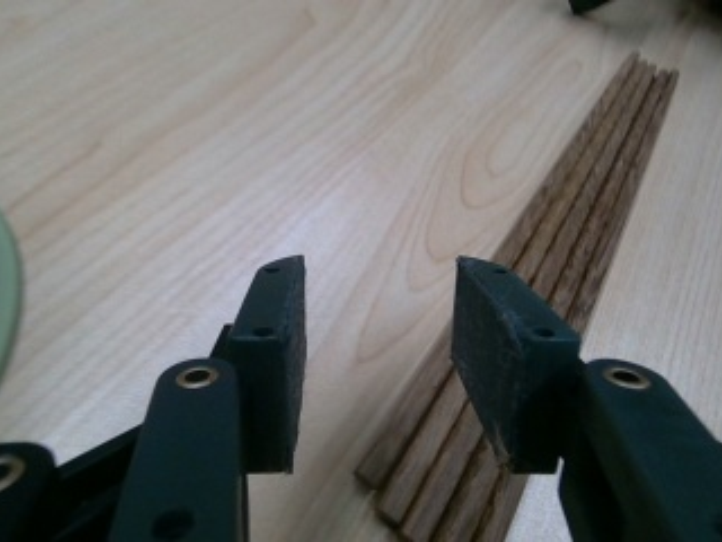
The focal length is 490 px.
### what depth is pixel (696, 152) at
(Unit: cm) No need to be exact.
I'd say 22 cm.

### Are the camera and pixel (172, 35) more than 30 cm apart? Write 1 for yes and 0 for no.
0

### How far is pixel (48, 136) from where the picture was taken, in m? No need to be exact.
Somewhere near 0.18 m.

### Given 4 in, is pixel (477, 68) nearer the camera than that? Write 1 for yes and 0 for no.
0

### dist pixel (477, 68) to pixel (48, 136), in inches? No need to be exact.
Estimated: 7 in.

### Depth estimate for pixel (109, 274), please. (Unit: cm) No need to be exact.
Roughly 15 cm.

